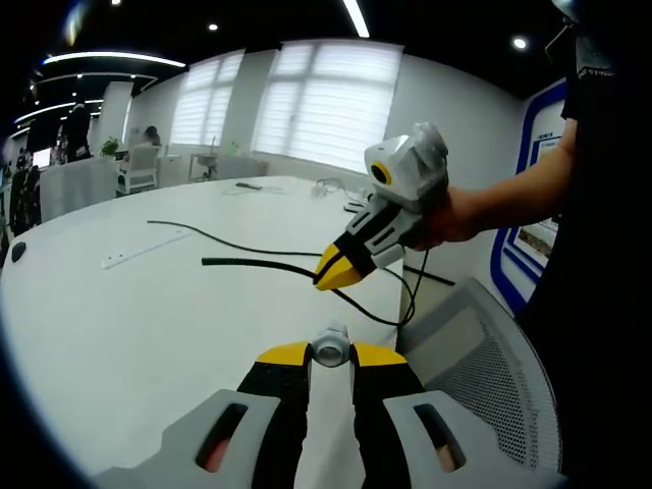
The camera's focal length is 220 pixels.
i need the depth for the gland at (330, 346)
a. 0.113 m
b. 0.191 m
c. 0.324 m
a
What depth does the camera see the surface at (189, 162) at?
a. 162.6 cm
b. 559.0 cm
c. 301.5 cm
c
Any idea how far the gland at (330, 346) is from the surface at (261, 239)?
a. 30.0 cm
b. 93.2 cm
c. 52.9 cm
c
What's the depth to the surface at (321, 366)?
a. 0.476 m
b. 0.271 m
b
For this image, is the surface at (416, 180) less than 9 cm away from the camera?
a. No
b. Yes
a
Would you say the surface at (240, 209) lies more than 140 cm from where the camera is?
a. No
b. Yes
a
